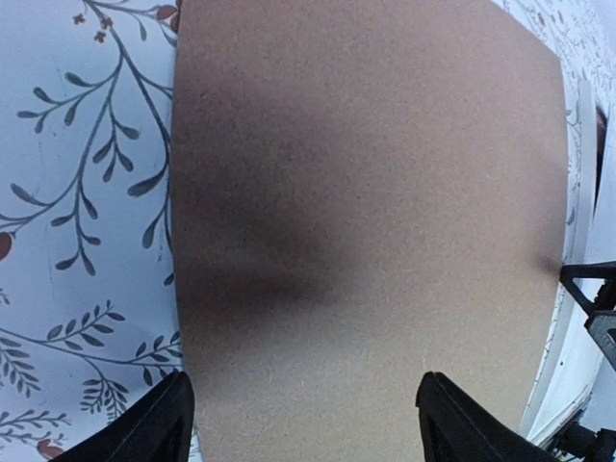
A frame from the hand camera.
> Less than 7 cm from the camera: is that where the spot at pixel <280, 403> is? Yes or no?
No.
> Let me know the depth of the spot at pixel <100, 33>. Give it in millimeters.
It's roughly 76 mm from the lens.
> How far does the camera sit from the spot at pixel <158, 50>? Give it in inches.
Roughly 3.4 in from the viewpoint.
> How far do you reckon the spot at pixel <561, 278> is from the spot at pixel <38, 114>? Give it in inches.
roughly 14.4 in
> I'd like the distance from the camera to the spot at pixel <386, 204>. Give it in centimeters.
Close to 13.1 cm.
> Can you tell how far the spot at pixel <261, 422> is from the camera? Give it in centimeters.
Roughly 11.7 cm from the viewpoint.
